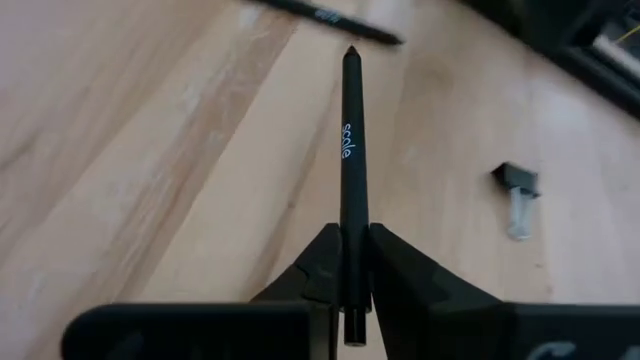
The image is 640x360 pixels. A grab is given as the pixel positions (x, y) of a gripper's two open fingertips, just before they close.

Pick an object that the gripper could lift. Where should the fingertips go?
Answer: [[499, 146], [525, 231]]

